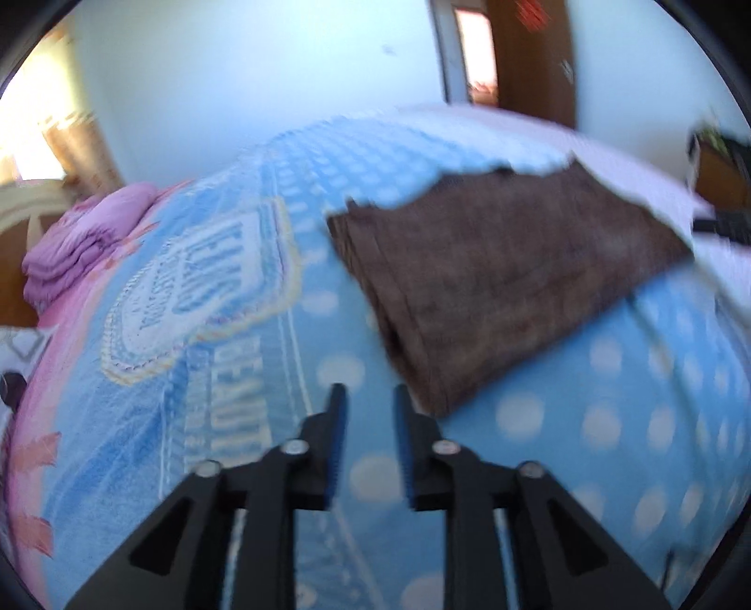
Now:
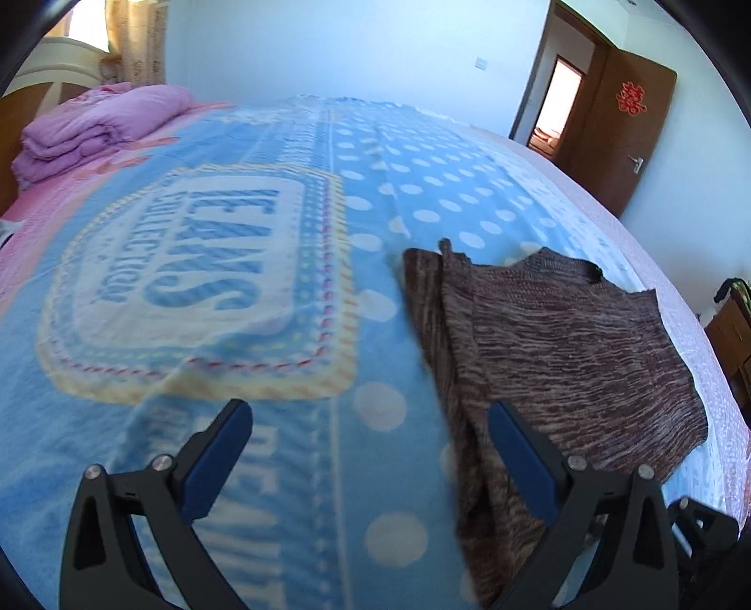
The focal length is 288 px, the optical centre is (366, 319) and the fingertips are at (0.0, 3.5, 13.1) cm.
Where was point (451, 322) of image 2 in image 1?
[356, 244]
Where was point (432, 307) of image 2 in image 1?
[346, 241]
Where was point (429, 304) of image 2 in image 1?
[345, 241]
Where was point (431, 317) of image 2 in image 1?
[347, 247]
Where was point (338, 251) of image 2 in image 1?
[286, 239]
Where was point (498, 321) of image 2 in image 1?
[400, 230]
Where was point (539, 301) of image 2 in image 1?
[442, 206]
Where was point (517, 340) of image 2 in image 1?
[419, 235]
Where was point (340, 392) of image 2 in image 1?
[295, 305]
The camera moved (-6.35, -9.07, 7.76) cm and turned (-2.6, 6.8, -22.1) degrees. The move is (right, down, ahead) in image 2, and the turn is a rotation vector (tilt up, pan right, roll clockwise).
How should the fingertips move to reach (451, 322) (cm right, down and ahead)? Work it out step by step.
In image 1: (356, 244)
Lens distortion: small
Corrected for the turn = (356, 244) rotated by (2.6, -6.8, 22.1) degrees = (354, 225)
Shift in x = 354 - 451 = -97 px
Pixels from centre = 354 - 366 = -12 px
Depth = (focal length · move right - pixels from centre · move ahead) / shift = (288 · (-6.35) - (-12) · 7.76) / (-97) = (-1828.8 - (-93.12)) / (-97) = -1735.68 / (-97) = 17.9 cm
Right of the camera = (x - centre x) · depth / focal length = (451 - 366) · 17.9 / 288 = 5.3 cm
Down from the camera = (y - centre y) · depth / focal length = (322 - 319) · 17.9 / 288 = 0.2 cm
Offset = (right, down, depth) - fingertips = (5.3, 0.2, 17.9) - (0.0, 3.5, 13.1) = (5.3, -3.3, 4.8) cm
Would closing now pinch that exact spot? no
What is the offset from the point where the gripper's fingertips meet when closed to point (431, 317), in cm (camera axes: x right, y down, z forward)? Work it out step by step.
In image 1: (347, 247)
Lens distortion: small
Corrected for the turn = (347, 247) rotated by (2.6, -6.8, 22.1) degrees = (345, 224)
Shift in y = 224 - 317 = -93 px
Pixels from centre = 224 - 319 = -95 px
Depth = (focal length · move down - pixels from centre · move ahead) / shift = (288 · (-9.07) - (-95) · 7.76) / (-93) = (-2612.16 - (-737.2)) / (-93) = -1874.96 / (-93) = 20.2 cm
Right of the camera = (x - centre x) · depth / focal length = (431 - 366) · 20.2 / 288 = 4.6 cm
Down from the camera = (y - centre y) · depth / focal length = (317 - 319) · 20.2 / 288 = -0.1 cm
Offset = (right, down, depth) - fingertips = (4.6, -0.1, 20.2) - (0.0, 3.5, 13.1) = (4.6, -3.6, 7.1) cm
Would closing now pinch that exact spot? no
